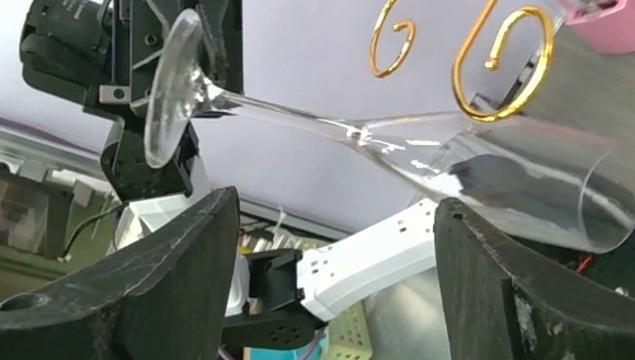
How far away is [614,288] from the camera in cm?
50.5

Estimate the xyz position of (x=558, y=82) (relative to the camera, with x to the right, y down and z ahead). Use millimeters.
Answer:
(301, -122, 664)

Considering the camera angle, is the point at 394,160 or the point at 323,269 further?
the point at 323,269

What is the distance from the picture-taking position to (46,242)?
0.783 meters

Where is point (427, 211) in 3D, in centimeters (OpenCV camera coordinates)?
(10.6, 3.0, 52.7)

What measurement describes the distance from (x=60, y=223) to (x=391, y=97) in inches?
18.63

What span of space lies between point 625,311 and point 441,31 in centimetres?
73.4

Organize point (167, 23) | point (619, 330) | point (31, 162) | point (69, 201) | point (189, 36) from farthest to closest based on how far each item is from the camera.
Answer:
point (31, 162), point (69, 201), point (167, 23), point (189, 36), point (619, 330)

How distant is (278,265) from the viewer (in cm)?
60.7

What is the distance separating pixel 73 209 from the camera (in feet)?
2.220

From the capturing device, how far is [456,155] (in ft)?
0.782

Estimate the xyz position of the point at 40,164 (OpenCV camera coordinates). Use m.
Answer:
(-0.361, -0.021, 0.732)

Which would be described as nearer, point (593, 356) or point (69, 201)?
point (593, 356)

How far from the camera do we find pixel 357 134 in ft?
0.816

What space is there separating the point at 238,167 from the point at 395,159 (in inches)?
23.27

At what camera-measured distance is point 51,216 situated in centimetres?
69.1

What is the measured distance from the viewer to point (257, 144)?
0.801 m

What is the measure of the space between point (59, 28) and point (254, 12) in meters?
0.378

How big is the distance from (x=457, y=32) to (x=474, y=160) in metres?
0.578

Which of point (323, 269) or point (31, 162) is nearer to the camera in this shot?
point (323, 269)

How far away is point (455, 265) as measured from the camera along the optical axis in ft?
0.398

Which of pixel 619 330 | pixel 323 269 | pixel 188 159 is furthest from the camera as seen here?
pixel 323 269

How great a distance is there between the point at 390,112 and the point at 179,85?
606 millimetres
